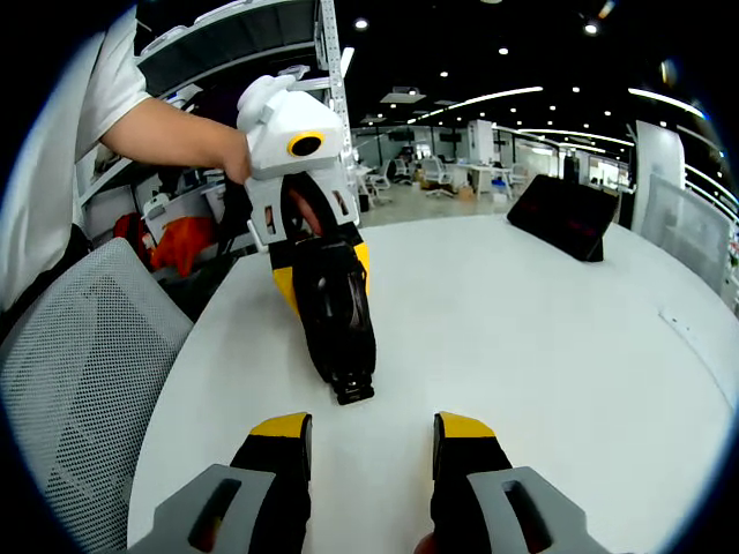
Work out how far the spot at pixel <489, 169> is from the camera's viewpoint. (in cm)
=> roughly 366.5 cm
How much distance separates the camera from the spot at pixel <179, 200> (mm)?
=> roughly 819 mm
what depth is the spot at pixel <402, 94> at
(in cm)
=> roughly 353.0 cm
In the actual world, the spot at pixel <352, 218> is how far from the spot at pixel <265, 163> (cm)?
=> roughly 9.3 cm
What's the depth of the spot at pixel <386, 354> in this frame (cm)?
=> roughly 18.7 cm
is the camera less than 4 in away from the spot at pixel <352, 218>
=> no
